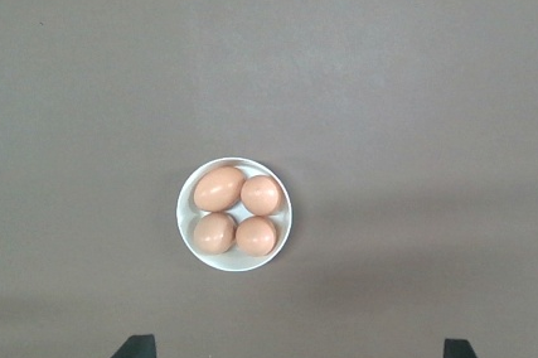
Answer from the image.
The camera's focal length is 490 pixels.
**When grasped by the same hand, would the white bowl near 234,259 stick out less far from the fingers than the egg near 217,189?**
no

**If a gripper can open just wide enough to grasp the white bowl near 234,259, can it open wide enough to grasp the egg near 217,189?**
yes

